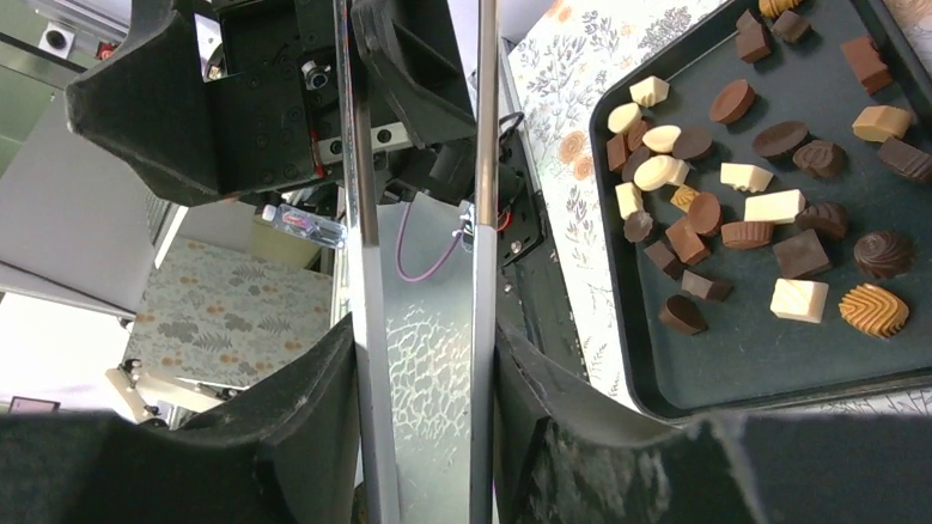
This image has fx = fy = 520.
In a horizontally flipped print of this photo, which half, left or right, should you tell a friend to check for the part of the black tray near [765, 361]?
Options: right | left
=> left
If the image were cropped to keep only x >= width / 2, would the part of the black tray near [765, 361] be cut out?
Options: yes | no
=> no
